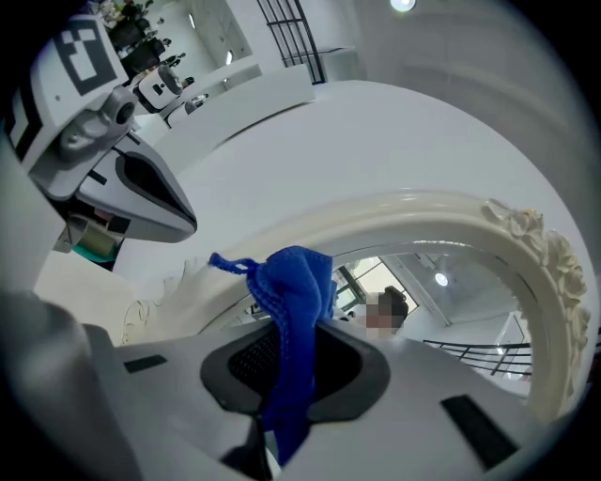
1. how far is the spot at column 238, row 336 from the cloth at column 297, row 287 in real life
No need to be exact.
4 centimeters
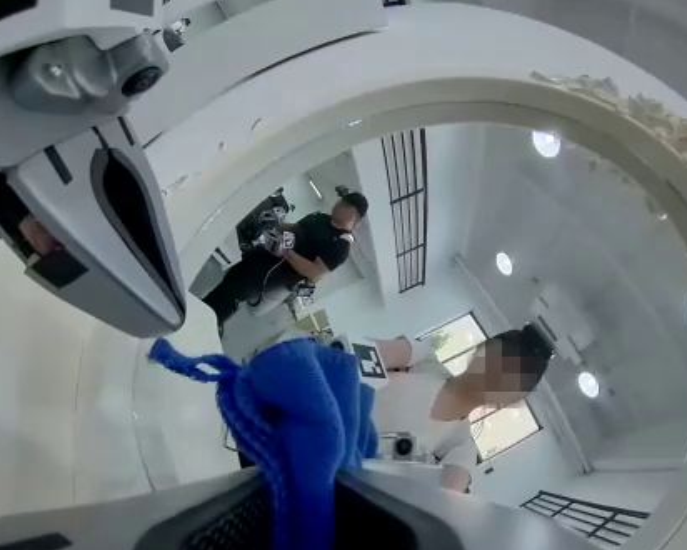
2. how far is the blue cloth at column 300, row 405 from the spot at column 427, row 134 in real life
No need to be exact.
506 centimeters
